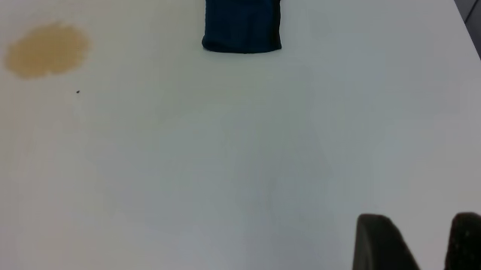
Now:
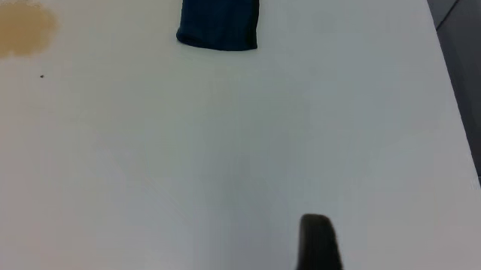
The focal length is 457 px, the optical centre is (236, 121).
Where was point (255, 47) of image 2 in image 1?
[279, 47]
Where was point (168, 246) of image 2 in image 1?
[209, 242]
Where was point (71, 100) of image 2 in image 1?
[106, 110]
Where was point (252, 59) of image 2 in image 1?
[277, 59]
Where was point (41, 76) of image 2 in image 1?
[77, 91]
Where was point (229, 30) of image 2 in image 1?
[252, 34]
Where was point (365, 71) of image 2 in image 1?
[392, 61]
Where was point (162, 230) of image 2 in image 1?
[201, 227]
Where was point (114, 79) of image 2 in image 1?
[146, 88]
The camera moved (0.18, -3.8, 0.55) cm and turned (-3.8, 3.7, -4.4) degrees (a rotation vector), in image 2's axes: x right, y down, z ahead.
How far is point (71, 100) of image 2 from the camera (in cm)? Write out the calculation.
Same point in image 1: (106, 110)
Lens distortion: small
With the camera's turn undone = (106, 110) rotated by (3.8, -3.7, 4.4) degrees = (75, 68)
Shift in y = 68 - 100 = -32 px
Pixels from centre = 68 - 121 = -53 px
Depth = (focal length * move down - pixels from centre * move ahead) / shift = (457 * (-3.8) - (-53) * 0.55) / (-32) = (-1736.6 - (-29.15)) / (-32) = -1707.45 / (-32) = 53.4 cm
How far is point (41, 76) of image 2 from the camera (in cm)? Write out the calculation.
Same point in image 1: (77, 91)
Lens distortion: small
With the camera's turn undone = (77, 91) rotated by (3.8, -3.7, 4.4) degrees = (46, 46)
Shift in y = 46 - 76 = -30 px
Pixels from centre = 46 - 121 = -75 px
Depth = (focal length * move down - pixels from centre * move ahead) / shift = (457 * (-3.8) - (-75) * 0.55) / (-30) = (-1736.6 - (-41.25)) / (-30) = -1695.35 / (-30) = 56.5 cm
